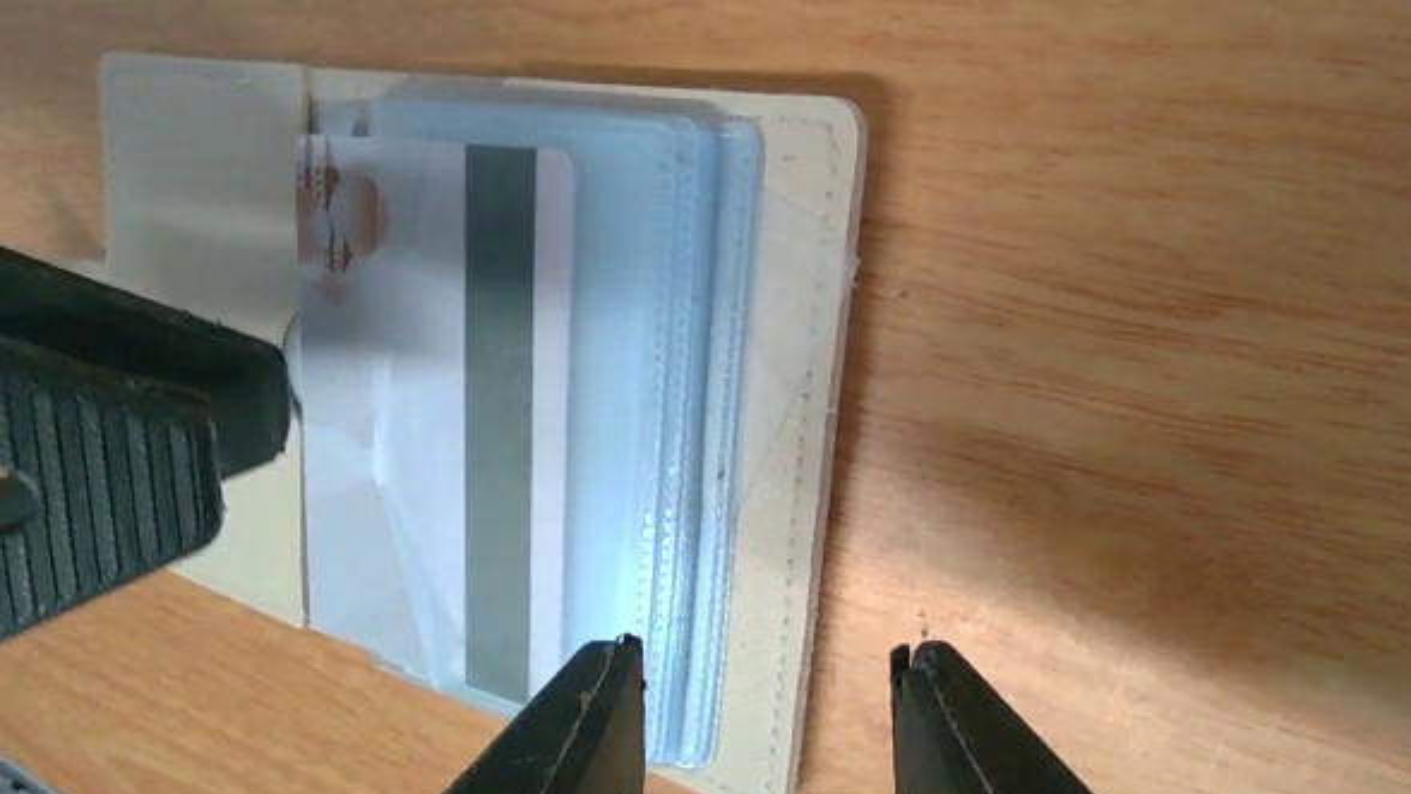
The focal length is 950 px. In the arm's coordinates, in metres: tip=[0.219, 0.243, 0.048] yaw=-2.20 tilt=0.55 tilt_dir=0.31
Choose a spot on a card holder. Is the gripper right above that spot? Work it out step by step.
Card holder: at (817, 392)
Where the gripper would land: (893, 570)
Error right in the picture ≈ -0.009 m
Error up in the picture ≈ 0.024 m
Picture right, in the arm's axes = (cos(yaw), sin(yaw)) = (cos(-2.20), sin(-2.20)) = (-0.589, -0.808)
Picture up, in the arm's axes = (-sin(yaw), cos(yaw)) = (0.808, -0.589)
Move = error right × picture right + error up × picture up = -0.009 × (-0.589, -0.808) + 0.024 × (0.808, -0.589) = (0.025, -0.007) m
Target = tip + move = (0.219, 0.243) + (0.025, -0.007) = (0.244, 0.236) m
Distance to move = √(0.025² + (-0.007)²) = 0.026 m
Lined up (within 0.02 m)? 0.026 ≥ 0.02, so no
